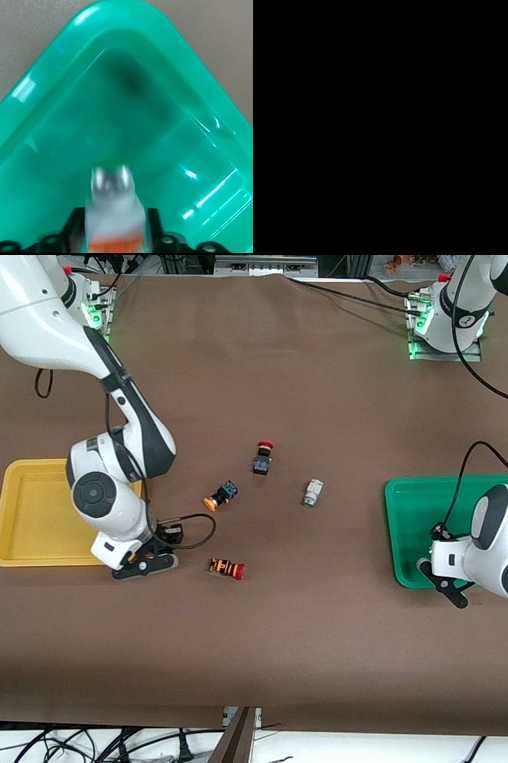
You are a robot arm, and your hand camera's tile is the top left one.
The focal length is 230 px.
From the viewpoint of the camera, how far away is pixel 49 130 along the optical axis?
0.162m

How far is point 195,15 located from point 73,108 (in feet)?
0.341

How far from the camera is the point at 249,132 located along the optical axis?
6.64 inches

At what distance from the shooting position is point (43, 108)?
154 millimetres

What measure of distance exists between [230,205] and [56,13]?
0.234m

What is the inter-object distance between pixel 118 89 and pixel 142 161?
0.064 m

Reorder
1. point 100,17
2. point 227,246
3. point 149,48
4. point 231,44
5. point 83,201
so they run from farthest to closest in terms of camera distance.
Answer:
point 227,246 > point 83,201 > point 231,44 > point 149,48 > point 100,17

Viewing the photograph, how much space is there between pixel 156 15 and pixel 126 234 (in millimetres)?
124

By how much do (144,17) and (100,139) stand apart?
8.9cm

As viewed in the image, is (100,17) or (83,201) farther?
(83,201)

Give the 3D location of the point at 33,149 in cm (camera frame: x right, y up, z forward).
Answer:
(-6.6, -1.6, 16.5)

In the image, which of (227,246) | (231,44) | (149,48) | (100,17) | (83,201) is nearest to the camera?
(100,17)

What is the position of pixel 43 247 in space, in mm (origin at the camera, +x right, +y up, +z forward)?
(-39, -57, 107)

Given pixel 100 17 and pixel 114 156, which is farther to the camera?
pixel 114 156

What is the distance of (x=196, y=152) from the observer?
0.199 m

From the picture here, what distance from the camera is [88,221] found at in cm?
13.8

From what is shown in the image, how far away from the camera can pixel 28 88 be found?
0.402ft

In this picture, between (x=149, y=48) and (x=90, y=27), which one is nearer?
(x=90, y=27)

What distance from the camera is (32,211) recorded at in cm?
18.4

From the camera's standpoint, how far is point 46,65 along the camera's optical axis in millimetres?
120

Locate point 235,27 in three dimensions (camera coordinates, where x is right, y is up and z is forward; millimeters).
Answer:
(78, 71, 165)

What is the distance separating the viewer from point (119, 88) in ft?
0.533

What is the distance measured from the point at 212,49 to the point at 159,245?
136 millimetres
